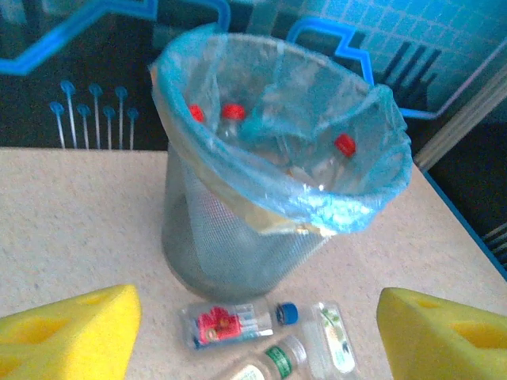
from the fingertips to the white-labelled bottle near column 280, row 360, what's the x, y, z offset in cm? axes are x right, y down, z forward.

3.2, 17.5, 28.1

